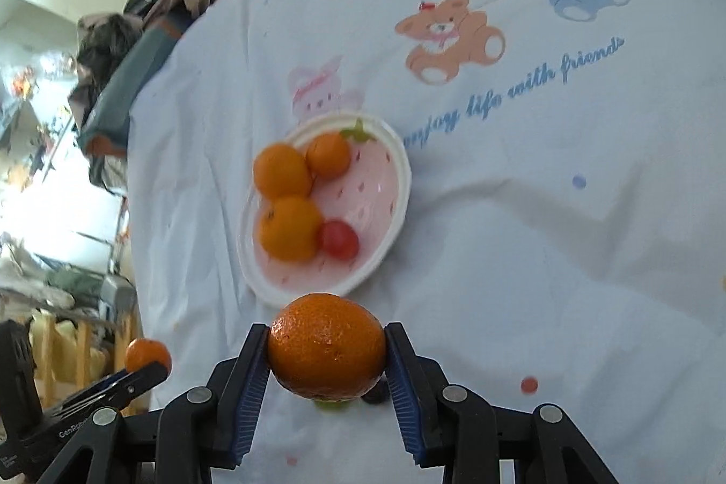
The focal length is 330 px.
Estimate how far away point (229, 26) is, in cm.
54.5
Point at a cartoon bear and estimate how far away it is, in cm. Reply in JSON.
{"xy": [454, 35], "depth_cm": 26.2}
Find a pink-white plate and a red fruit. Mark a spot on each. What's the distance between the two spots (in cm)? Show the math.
Pink-white plate: pixel (371, 198), depth: about 28.9 cm
Red fruit: pixel (335, 239), depth: about 27.1 cm
Offset in the image plane: about 4.9 cm
Depth offset = 28.9 - 27.1 = 1.8 cm
Straight-line distance = sqrt(offset in the image plane^2 + depth offset^2) = sqrt(4.9^2 + 1.8^2) = 5.2 cm
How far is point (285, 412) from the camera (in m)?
0.26
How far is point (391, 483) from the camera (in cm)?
18.7
